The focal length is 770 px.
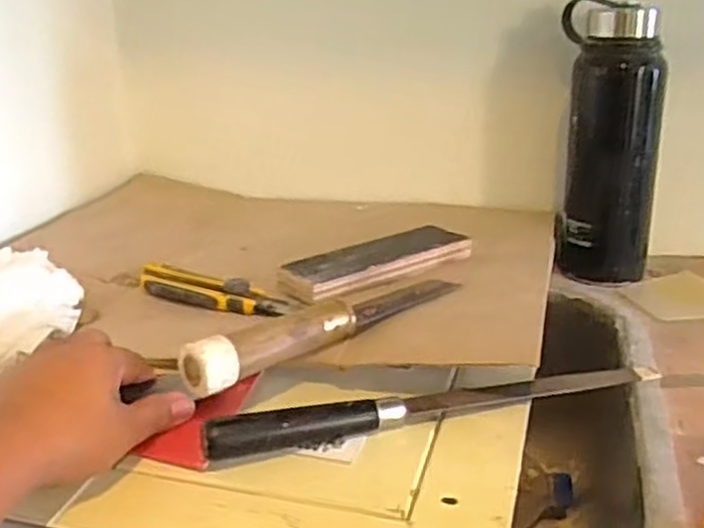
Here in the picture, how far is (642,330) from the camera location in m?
0.666

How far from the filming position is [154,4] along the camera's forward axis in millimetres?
958

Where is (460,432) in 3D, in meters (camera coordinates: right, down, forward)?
(0.070, 0.109, 0.496)

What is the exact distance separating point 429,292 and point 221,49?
0.546m

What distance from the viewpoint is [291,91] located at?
40.86 inches

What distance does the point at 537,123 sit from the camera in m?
0.817

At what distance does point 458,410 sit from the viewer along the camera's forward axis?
515mm

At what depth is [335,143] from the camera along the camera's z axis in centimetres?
104.4

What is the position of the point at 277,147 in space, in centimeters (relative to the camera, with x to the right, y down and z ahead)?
(-9.9, -15.5, 102.7)

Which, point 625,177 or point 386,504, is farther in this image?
point 625,177

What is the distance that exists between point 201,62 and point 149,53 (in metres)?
0.066

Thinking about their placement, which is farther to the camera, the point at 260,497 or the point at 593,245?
the point at 593,245

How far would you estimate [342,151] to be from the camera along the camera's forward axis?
1.045 m

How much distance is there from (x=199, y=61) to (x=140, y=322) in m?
0.466

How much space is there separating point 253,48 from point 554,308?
0.536 m

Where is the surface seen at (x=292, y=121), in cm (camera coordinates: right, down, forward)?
(-7.9, -19.1, 103.4)

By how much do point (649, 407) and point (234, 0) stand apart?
73.2cm

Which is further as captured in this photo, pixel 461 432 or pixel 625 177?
pixel 625 177

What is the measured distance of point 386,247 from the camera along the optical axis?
0.689m

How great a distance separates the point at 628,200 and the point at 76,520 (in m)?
0.566

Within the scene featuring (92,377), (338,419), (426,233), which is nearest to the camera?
(92,377)

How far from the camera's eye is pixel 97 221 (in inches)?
32.96

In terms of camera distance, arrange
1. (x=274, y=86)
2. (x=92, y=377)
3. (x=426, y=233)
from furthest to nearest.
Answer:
(x=274, y=86), (x=426, y=233), (x=92, y=377)
